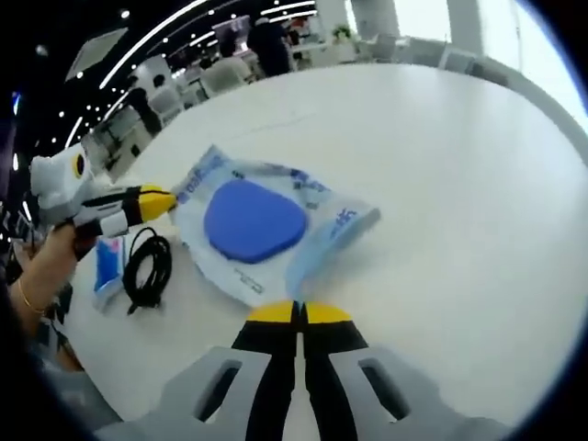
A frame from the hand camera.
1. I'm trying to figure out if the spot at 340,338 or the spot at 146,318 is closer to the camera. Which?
the spot at 340,338
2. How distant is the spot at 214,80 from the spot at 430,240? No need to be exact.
259 cm
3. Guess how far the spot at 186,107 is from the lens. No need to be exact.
229 cm
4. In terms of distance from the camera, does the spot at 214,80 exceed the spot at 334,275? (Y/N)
Y
